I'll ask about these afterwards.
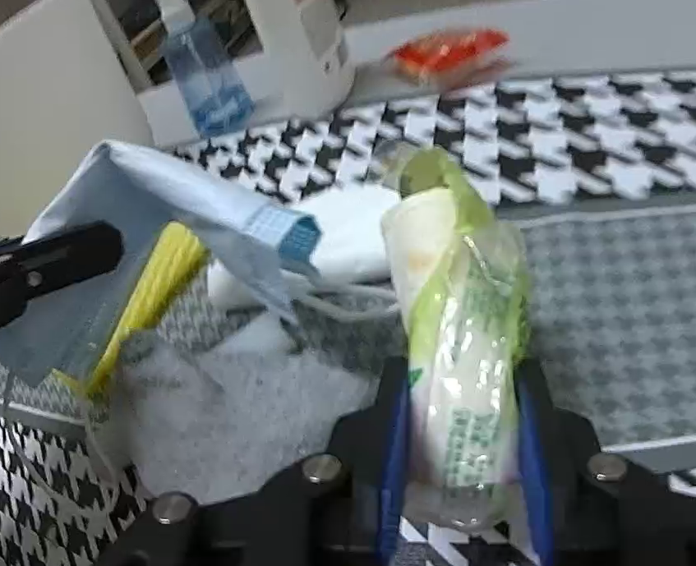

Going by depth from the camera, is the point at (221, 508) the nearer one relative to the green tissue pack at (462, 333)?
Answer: yes
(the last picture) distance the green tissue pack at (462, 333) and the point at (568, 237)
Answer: 113 mm or so.
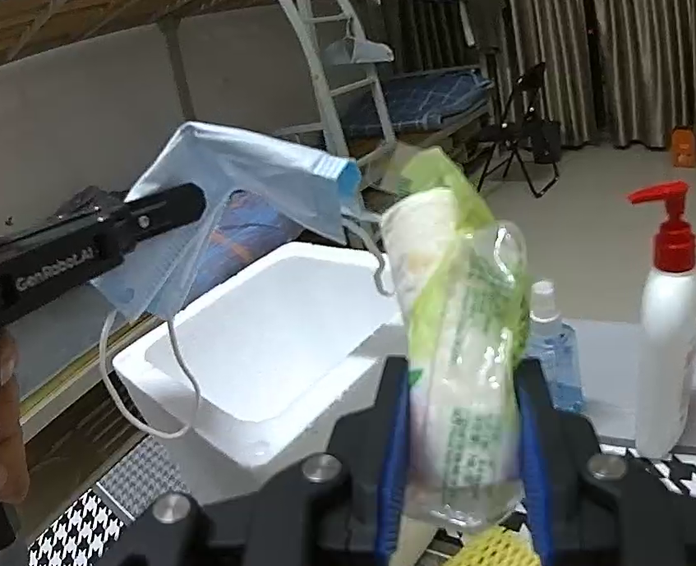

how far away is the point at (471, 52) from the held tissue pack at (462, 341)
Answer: About 3971 mm, straight-line.
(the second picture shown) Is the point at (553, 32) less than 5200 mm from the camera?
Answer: yes
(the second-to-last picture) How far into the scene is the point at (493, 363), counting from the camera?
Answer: Roughly 104 mm from the viewpoint.
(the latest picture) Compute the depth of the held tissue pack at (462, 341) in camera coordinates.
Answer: 107 mm from the camera.
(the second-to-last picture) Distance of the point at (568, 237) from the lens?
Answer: The point at (568, 237) sits about 194 mm away.
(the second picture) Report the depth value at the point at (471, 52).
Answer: I'd say 3534 mm.
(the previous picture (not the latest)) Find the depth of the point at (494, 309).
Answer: Depth: 107 mm.
